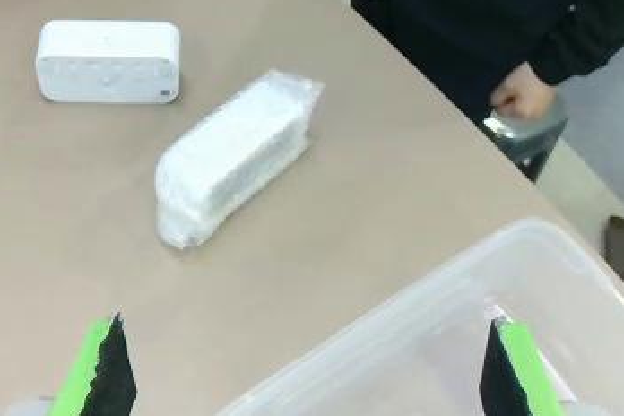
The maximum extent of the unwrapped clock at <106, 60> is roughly 13.7cm.
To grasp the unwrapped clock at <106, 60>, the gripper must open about 8.0cm.
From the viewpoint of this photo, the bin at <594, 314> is 46.2cm away.
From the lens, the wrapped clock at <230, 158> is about 51.2cm away.
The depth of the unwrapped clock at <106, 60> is 57.9cm.
